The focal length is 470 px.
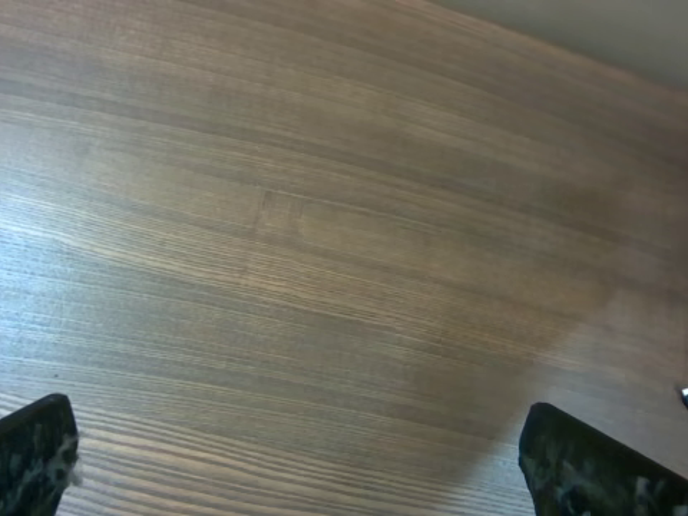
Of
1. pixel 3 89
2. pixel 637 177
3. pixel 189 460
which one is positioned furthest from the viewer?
pixel 637 177

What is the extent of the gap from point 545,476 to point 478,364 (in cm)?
38.5

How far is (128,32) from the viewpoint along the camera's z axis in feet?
1.45

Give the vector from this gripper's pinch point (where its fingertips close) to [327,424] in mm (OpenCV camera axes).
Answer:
(-6, 112, 311)

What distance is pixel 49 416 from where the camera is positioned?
81 mm

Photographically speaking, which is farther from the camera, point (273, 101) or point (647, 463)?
point (273, 101)

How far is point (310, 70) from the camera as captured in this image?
0.49 meters

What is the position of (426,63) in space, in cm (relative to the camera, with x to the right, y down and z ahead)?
(9.2, -21.9, 53.2)

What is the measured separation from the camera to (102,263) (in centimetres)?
38.5

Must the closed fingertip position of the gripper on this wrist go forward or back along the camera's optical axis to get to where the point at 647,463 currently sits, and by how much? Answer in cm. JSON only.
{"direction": "back", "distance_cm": 2.3}

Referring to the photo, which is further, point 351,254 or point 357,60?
point 357,60

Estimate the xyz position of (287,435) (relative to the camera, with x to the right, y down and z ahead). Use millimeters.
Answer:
(-49, 152, 395)

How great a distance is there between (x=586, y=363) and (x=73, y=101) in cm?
56.7

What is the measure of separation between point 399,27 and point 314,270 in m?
0.30

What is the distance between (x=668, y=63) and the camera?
2.014 ft

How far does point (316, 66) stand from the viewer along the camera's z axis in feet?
1.61

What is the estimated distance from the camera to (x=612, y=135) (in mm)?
582

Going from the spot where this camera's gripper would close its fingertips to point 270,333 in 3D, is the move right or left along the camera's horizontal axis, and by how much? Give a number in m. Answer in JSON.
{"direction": "left", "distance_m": 0.057}

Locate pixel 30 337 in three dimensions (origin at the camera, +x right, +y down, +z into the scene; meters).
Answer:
(-0.255, 0.065, 0.356)

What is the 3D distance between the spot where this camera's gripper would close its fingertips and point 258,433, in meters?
0.32

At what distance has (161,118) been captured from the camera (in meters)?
0.43

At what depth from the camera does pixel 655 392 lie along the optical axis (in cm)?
50.8

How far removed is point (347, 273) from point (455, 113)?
0.23m

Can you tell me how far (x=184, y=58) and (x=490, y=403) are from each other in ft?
1.49

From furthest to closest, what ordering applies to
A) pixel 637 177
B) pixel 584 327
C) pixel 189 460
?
pixel 637 177 → pixel 584 327 → pixel 189 460

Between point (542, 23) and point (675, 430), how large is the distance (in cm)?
48.0
